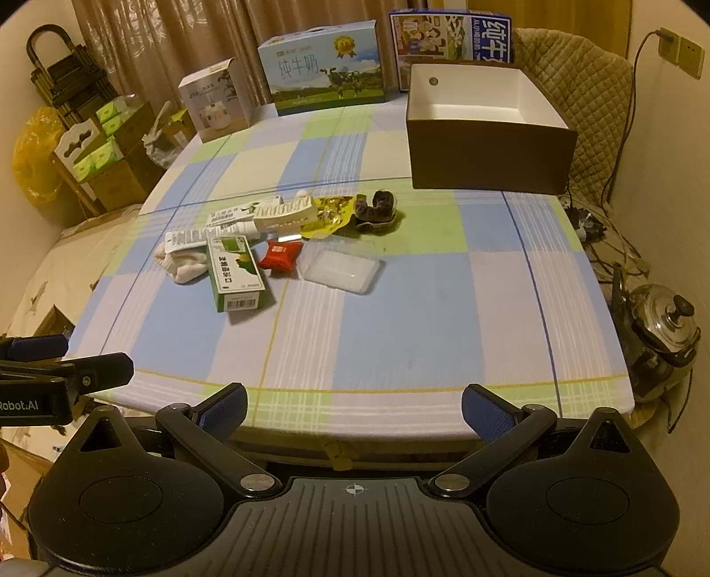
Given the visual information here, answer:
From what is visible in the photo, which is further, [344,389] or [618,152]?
[618,152]

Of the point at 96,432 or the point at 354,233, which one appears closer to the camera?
the point at 96,432

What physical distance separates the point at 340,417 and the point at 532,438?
24.5 centimetres

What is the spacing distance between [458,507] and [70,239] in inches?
75.43

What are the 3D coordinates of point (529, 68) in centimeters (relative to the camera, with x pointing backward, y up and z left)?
(-58.6, 60.3, -44.2)

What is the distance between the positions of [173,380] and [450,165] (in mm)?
462

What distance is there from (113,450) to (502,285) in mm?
374

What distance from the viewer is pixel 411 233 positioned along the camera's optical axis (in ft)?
1.385

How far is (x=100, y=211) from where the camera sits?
1219 mm

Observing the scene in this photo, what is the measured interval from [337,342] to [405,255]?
139 mm

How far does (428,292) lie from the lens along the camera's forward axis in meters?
0.362

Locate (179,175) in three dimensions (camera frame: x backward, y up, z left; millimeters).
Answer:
(-657, 309, 405)

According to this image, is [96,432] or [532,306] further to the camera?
[532,306]

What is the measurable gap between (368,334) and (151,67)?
2.033 m

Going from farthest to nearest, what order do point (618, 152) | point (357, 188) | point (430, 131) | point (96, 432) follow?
point (618, 152) → point (357, 188) → point (430, 131) → point (96, 432)

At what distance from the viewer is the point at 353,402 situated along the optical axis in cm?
30.5

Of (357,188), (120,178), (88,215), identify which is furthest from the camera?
(88,215)

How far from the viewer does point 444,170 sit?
0.437 meters

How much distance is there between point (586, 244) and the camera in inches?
28.93

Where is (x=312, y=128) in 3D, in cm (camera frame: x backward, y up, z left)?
(-65.5, 39.5, 9.0)

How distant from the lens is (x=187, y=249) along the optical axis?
1.358 feet

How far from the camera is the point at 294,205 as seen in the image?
428 mm

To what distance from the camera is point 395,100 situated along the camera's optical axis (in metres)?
0.689
